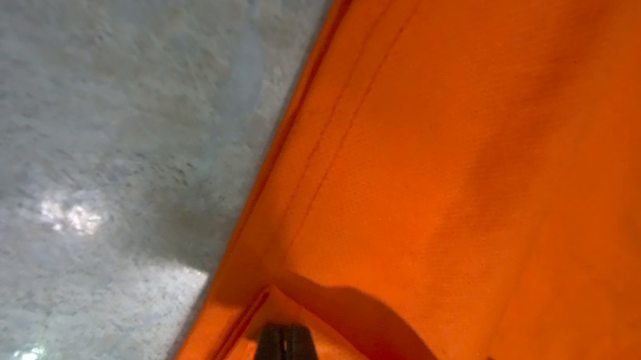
Input: I need the approach-axis distance from the fingertips to the t-shirt at column 492, row 127.
Output: Around 28 millimetres to go.
Input: pointing at the t-shirt at column 492, row 127: required horizontal and vertical move
Output: 65 millimetres to the right and 55 millimetres up, roughly.
